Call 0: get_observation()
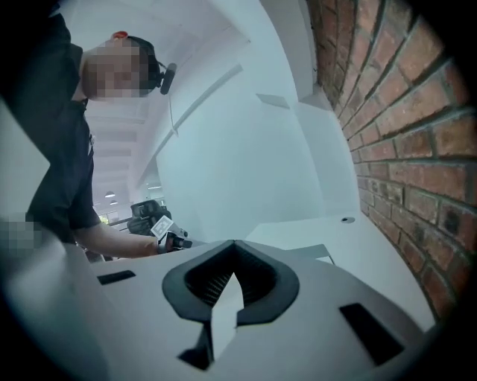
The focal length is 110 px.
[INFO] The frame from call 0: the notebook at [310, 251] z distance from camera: 0.31 metres
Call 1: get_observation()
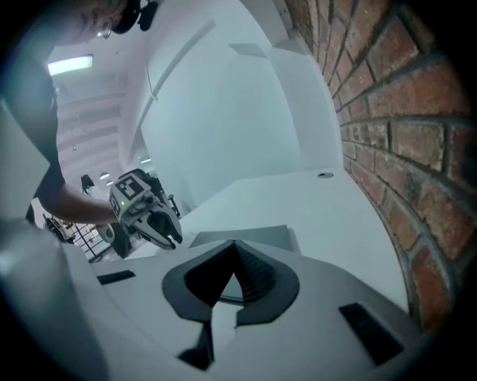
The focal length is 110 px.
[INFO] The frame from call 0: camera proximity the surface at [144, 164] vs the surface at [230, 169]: The surface at [230, 169]
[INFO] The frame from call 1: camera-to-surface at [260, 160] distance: 0.69 metres
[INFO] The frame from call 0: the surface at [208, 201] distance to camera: 1.19 metres
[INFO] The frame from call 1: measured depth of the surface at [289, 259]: 0.07 metres
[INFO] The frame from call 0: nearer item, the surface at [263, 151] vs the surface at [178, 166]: The surface at [263, 151]
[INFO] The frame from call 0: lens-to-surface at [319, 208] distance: 0.54 metres
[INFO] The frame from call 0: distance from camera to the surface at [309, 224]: 0.49 metres
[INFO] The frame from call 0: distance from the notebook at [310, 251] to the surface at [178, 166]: 1.64 metres
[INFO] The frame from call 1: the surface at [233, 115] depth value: 0.67 metres
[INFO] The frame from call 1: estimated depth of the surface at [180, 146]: 1.12 metres
